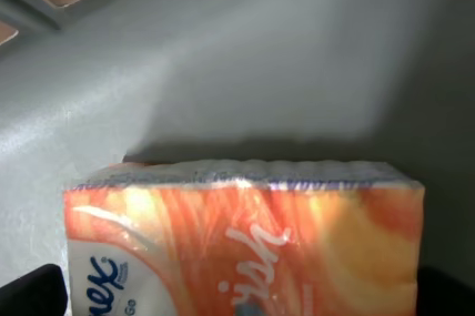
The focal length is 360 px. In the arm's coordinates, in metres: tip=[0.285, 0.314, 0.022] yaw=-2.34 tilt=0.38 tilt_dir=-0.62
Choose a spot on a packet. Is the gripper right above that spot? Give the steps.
Packet: pixel (244, 258)
Going straight down, the gripper lands at: (231, 286)
Error right in the picture ≈ 0.005 m
Error up in the picture ≈ 0.017 m
Picture right, in the arm's axes = (cos(yaw), sin(yaw)) = (cos(-2.34), sin(-2.34)) = (-0.696, -0.718)
Picture up, in the arm's axes = (-sin(yaw), cos(yaw)) = (0.718, -0.696)
Move = error right × picture right + error up × picture up = 0.005 × (-0.696, -0.718) + 0.017 × (0.718, -0.696) = (0.009, -0.015) m
Goal = tip + move = (0.285, 0.314) + (0.009, -0.015) = (0.294, 0.299) m
Length of the move = √(0.009² + (-0.015)²) = 0.017 m
Lined up (within 0.02 m)? 0.017 < 0.02, so yes
